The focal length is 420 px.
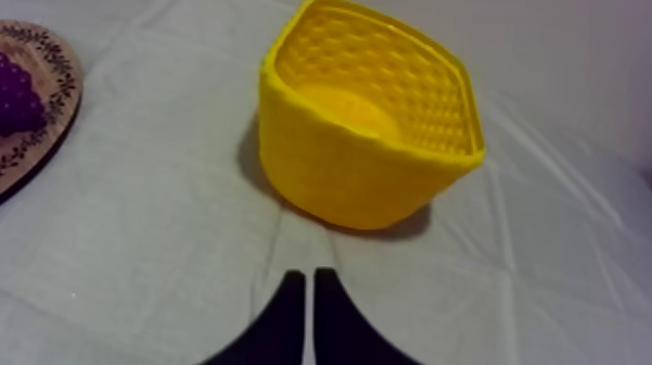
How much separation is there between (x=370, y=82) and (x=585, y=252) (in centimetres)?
33.7

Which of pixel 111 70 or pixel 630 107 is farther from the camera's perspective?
pixel 630 107

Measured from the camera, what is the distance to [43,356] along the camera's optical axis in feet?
0.646

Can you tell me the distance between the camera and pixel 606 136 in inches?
26.41

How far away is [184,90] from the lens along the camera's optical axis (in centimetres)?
39.4

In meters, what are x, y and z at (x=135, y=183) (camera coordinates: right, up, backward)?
(-0.148, 0.000, -0.304)

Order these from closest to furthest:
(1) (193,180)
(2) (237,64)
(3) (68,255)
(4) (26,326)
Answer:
(4) (26,326) → (3) (68,255) → (1) (193,180) → (2) (237,64)

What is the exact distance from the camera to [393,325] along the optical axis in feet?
0.987

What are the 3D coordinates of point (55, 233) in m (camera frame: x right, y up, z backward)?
(-0.190, -0.035, -0.252)

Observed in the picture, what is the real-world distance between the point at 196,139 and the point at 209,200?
0.219 feet

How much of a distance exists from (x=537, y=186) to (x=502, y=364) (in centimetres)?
27.5

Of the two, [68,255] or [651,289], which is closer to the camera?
[68,255]

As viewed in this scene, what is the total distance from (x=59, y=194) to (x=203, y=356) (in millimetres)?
163

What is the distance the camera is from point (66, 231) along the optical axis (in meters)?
0.257

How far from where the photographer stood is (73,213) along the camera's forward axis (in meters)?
0.268

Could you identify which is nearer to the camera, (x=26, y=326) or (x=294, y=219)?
(x=26, y=326)

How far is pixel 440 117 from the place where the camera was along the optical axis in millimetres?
406

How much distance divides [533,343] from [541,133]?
0.388 meters

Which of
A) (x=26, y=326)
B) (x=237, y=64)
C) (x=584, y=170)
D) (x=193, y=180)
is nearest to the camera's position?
(x=26, y=326)

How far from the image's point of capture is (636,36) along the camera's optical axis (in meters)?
0.540

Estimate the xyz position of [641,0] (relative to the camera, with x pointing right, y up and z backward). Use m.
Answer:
(0.517, 0.300, -0.501)

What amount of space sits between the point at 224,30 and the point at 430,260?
1.177ft

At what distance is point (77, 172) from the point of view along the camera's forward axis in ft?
0.953
